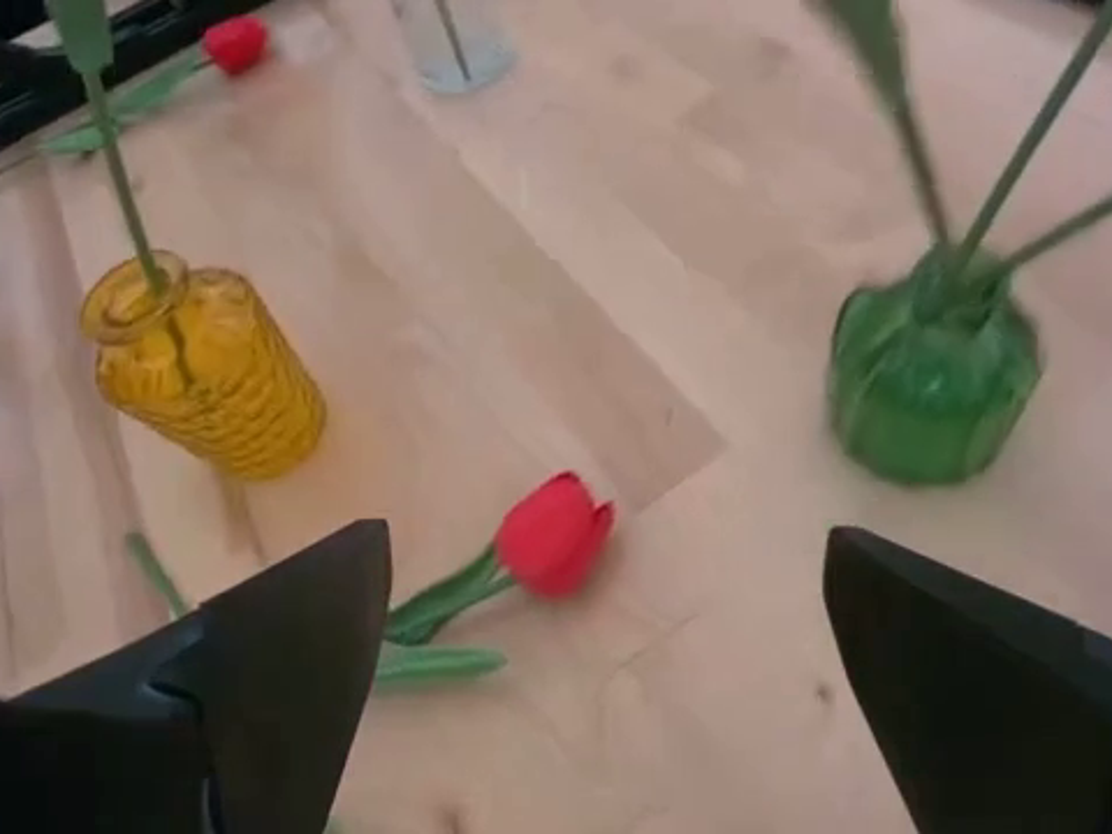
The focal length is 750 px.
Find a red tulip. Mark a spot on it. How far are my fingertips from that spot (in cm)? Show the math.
Where the fingertips would meet: at (616, 548), depth ≈ 10.9 cm
Red tulip: at (557, 524), depth ≈ 27.0 cm
Ahead = object depth − fingertip depth = 27.0 − 10.9 = 16.1 cm
Right of the fingertips ≈ -0.6 cm
Down from the fingertips ≈ 1.9 cm
Straight-line distance = √(ahead² + right² + down²) = √(16.1² + (-0.6)² + 1.9²) = 16.2 cm
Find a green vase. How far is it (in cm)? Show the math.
Pixel: (934, 374)
Opposite edges: (935, 253), (935, 483)
Apparent size = 483 − 253 = 230 px
Real size ≈ 8.1 cm
Distance from the camera = focal length × real size / apparent size = 750 × 8.1 / 230 = 26.4 cm
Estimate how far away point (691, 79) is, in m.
0.429
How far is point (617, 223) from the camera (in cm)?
38.3
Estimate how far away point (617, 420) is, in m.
0.322
